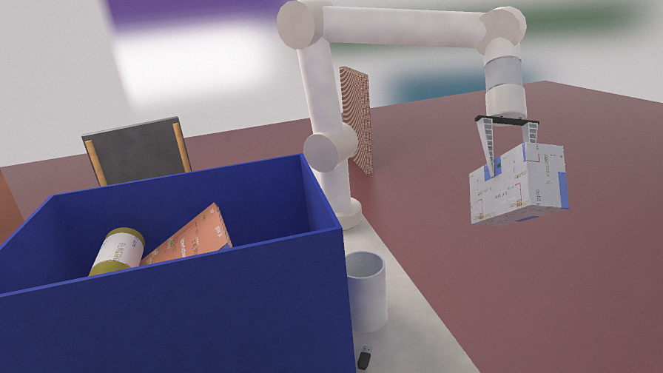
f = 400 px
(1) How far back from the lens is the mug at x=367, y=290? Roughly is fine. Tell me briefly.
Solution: Along the camera's viewing axis, the mug at x=367, y=290 is 55 cm out.
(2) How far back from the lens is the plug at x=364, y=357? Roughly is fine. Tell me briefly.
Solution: Along the camera's viewing axis, the plug at x=364, y=357 is 53 cm out.
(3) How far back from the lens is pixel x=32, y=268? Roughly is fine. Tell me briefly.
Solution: Along the camera's viewing axis, pixel x=32, y=268 is 51 cm out.
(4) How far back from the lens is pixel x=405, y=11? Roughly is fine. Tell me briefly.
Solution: Along the camera's viewing axis, pixel x=405, y=11 is 71 cm out.
